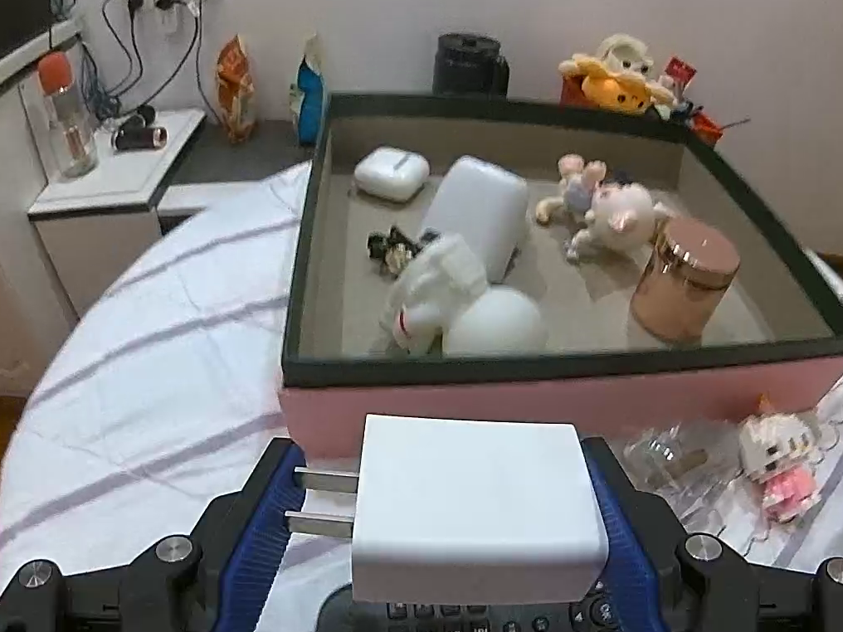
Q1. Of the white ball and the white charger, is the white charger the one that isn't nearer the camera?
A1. no

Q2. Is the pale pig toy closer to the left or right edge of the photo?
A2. right

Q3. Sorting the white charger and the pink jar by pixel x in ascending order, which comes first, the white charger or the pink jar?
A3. the white charger

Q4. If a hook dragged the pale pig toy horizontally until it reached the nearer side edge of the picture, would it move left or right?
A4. right

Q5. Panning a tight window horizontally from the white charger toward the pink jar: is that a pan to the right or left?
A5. right

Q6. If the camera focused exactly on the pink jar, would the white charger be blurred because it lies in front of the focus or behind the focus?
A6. in front of the focus

